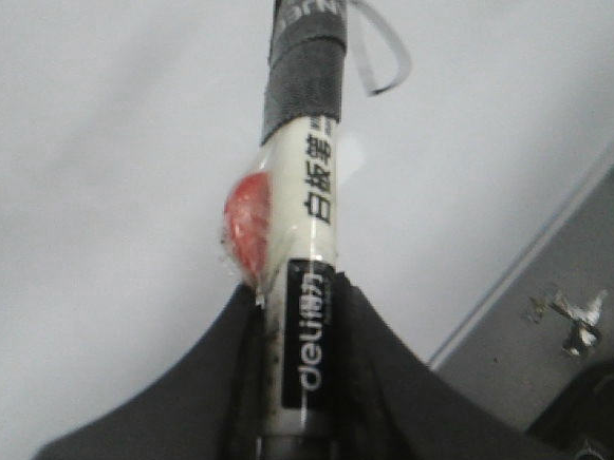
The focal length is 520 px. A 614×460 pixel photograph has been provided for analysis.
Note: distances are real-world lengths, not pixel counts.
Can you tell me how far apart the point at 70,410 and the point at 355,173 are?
0.211 meters

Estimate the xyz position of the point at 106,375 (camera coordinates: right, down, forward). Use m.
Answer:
(-0.111, 0.080, 0.292)

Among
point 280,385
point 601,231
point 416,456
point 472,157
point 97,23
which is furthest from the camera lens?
point 601,231

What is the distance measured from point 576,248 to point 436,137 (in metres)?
0.894

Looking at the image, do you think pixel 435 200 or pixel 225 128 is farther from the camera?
pixel 435 200

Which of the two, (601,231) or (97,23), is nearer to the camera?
(97,23)

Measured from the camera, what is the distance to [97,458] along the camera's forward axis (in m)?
0.056

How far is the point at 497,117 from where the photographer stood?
1.175 feet

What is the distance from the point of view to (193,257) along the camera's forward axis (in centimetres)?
28.9

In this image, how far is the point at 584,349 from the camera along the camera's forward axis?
3.406 ft

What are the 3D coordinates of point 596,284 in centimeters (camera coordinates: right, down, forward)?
(58.3, 10.9, 106.8)

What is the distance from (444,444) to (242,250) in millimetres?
64

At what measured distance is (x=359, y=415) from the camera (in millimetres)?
85

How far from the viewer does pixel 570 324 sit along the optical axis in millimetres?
1058

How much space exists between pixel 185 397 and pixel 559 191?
0.425 m

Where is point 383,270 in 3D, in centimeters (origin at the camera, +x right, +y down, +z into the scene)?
(5.4, 2.9, 36.8)

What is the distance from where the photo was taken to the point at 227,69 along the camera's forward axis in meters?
0.255

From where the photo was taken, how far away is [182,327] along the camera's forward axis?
11.99 inches

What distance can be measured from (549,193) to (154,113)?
32.5 cm

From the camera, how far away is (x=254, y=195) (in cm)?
11.9

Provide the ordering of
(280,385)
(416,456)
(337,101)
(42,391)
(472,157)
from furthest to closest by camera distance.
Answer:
(472,157) → (42,391) → (337,101) → (280,385) → (416,456)

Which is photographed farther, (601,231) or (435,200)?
(601,231)

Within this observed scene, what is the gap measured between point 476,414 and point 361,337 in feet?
0.083
